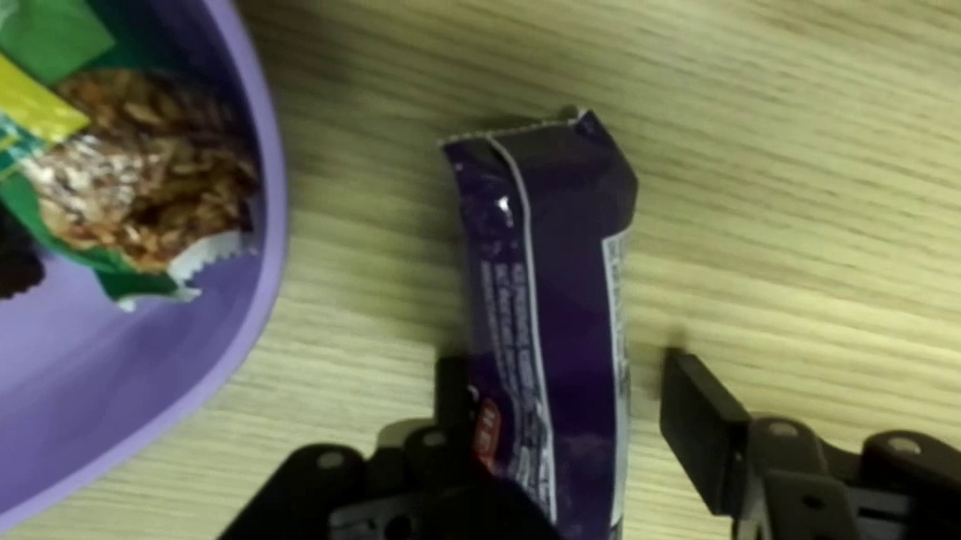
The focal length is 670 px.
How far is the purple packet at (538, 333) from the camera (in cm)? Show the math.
Real size ≈ 3.0 cm
Edges: (470, 341), (622, 325)
Apparent size = √((622 − 470)² + (341 − 325)²) = 153 px
Distance = focal length × real size / apparent size = 670 × 3.0 / 153 = 13.1 cm
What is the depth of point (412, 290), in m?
0.156
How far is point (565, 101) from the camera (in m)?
0.138
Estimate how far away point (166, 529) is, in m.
0.188
